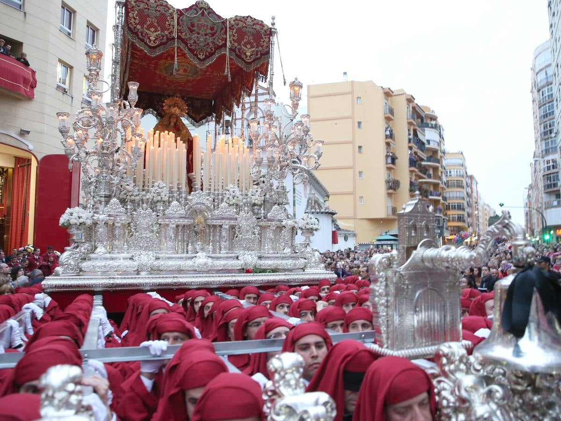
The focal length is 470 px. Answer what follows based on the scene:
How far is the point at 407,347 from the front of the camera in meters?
2.62

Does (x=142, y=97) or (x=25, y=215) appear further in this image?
(x=25, y=215)

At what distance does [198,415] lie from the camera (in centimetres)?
211

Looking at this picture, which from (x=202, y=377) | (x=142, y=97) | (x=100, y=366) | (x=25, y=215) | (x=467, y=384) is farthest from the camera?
(x=25, y=215)

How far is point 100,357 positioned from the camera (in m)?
3.03

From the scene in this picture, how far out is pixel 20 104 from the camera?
16224 millimetres

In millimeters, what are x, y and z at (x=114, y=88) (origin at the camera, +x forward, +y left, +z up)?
(9741, 3456, 2534)

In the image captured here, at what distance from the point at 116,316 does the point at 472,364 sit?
8.07 m

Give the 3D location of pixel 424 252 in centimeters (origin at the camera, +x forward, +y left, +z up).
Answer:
(266, -82, -24)

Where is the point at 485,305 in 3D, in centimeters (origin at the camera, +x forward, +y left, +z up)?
(510, -224, -103)

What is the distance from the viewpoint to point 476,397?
6.28 feet

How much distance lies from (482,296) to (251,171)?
6.84m

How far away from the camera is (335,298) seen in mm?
5872

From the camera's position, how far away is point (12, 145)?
15.9 m

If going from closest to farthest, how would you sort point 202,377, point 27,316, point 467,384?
point 467,384 < point 202,377 < point 27,316

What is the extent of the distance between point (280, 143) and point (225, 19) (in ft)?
10.0

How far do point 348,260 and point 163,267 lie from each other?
10.9m

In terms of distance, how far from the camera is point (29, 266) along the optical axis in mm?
12708

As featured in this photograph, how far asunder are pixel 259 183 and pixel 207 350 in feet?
27.9

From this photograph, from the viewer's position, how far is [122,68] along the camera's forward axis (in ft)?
36.9

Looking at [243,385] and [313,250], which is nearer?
[243,385]

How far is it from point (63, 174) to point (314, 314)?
14.1m

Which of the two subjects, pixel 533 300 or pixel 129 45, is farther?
pixel 129 45
